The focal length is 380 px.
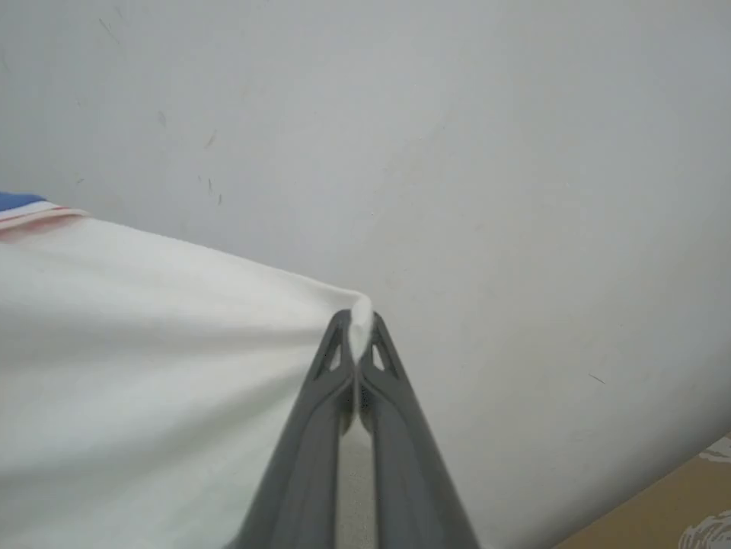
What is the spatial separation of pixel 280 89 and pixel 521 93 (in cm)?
27.9

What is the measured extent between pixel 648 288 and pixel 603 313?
0.225ft

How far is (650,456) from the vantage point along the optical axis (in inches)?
27.05

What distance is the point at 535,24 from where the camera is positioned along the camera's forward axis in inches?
15.91

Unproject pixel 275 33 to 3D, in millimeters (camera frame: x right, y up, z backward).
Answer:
(-100, 267, -407)

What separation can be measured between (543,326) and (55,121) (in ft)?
2.37

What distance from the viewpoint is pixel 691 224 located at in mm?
495

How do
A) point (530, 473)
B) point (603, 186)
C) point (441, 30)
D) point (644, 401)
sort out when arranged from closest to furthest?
point (441, 30), point (603, 186), point (644, 401), point (530, 473)

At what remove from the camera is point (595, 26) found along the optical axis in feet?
1.32

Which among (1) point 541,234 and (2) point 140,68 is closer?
(2) point 140,68

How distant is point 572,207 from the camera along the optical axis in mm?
487

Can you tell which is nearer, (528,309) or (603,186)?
(603,186)

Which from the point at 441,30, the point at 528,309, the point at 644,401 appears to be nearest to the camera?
the point at 441,30

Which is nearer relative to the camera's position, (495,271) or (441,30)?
(441,30)

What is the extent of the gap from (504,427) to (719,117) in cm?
54.2

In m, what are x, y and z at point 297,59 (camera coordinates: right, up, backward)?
(-0.077, 0.242, -0.418)

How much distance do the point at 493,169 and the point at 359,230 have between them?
187mm

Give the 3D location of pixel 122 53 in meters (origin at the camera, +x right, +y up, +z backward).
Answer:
(-0.282, 0.256, -0.418)

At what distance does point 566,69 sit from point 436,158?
0.570ft

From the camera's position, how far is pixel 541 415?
648 mm

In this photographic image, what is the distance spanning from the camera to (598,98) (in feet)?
1.43

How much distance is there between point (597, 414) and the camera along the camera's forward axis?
645mm

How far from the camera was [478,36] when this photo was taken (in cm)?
40.8
